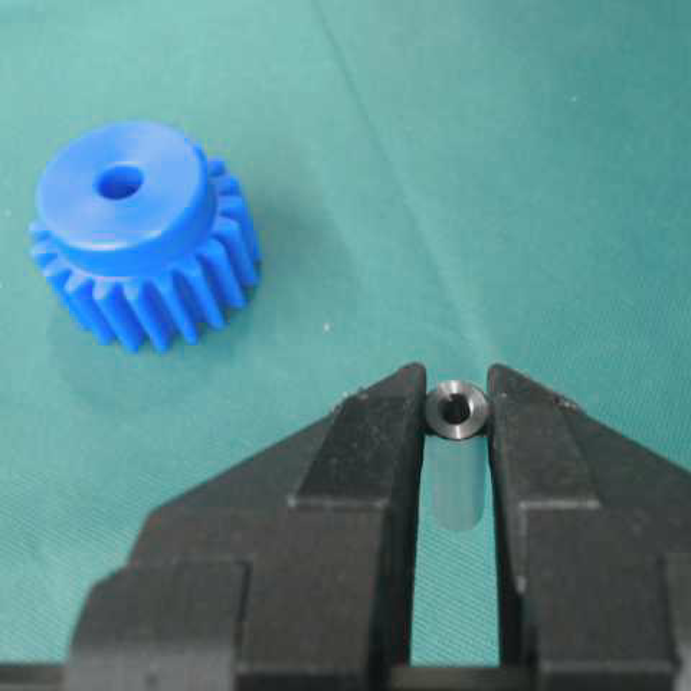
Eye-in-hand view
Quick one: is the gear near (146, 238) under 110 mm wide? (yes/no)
yes

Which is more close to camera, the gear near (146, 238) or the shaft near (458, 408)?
It looks like the shaft is nearer.

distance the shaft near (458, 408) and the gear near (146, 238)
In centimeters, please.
The distance is about 15.1 cm.

